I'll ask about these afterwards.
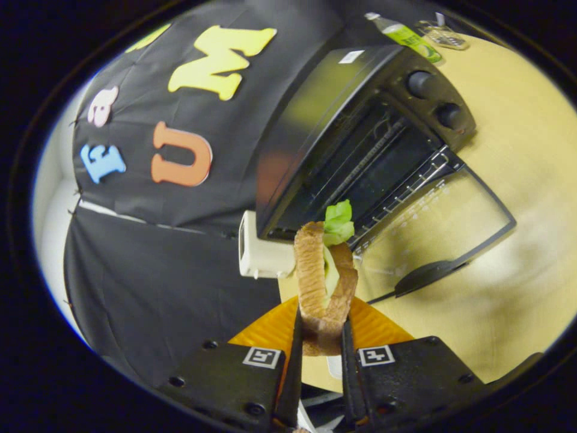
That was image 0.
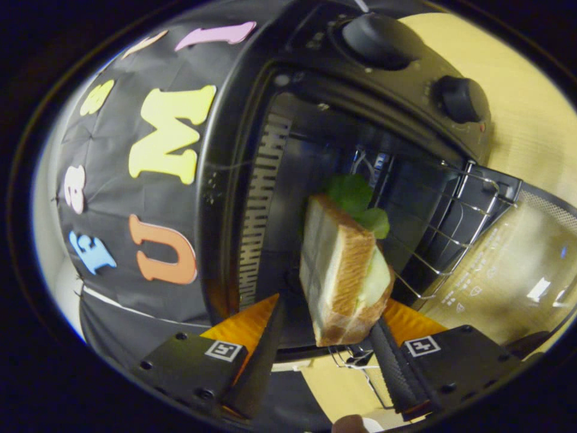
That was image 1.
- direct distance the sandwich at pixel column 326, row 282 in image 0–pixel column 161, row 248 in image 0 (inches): 40
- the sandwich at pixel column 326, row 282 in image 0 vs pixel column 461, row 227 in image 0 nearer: sandwich at pixel column 326, row 282 in image 0
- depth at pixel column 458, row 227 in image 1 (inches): 4
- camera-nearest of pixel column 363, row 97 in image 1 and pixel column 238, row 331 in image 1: pixel column 363, row 97 in image 1
